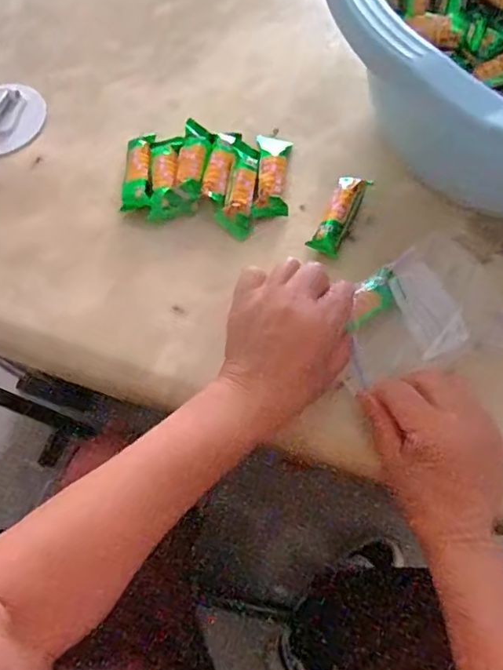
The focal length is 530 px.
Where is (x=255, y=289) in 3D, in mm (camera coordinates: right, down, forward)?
(3, -32, 365)

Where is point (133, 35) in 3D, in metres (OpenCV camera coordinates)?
(-0.134, -0.340, 0.595)

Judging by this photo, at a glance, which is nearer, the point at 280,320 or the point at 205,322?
the point at 280,320

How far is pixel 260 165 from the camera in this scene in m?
0.473

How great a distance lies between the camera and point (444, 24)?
1.380 feet

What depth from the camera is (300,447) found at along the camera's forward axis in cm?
36.8

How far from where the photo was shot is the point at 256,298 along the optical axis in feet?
1.190

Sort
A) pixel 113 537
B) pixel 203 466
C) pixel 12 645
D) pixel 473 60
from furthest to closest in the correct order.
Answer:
pixel 473 60
pixel 203 466
pixel 113 537
pixel 12 645

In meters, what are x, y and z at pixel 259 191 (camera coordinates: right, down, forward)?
(0.007, -0.126, 0.462)

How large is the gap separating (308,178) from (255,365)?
8.96 inches

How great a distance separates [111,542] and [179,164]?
32.5cm

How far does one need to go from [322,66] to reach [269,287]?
0.328 m

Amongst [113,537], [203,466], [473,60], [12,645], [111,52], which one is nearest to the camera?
[12,645]

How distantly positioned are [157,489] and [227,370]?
3.45 inches

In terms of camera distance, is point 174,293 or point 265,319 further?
point 174,293

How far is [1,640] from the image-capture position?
26.2 centimetres

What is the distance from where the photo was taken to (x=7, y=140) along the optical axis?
1.709 feet

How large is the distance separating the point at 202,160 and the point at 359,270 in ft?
0.579

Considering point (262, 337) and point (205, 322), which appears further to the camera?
point (205, 322)

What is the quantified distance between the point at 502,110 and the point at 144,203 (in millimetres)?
292

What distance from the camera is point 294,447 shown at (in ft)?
1.203

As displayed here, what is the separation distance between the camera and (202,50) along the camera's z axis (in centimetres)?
57.4

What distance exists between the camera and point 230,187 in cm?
46.6
